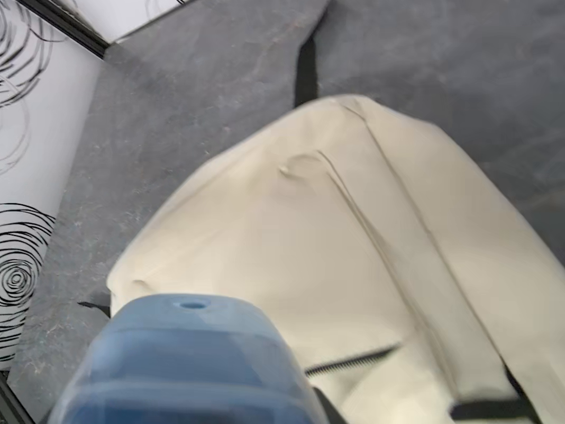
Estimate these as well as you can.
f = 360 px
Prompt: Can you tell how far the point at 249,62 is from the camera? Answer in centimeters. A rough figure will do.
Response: 47 cm

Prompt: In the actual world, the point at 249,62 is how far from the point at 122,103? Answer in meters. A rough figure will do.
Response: 0.30 m

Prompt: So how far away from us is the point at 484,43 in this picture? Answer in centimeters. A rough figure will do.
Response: 33 cm

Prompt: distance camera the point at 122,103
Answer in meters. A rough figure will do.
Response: 0.62 m

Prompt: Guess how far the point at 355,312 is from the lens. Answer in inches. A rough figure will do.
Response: 9 in

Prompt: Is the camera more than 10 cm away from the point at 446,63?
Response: Yep

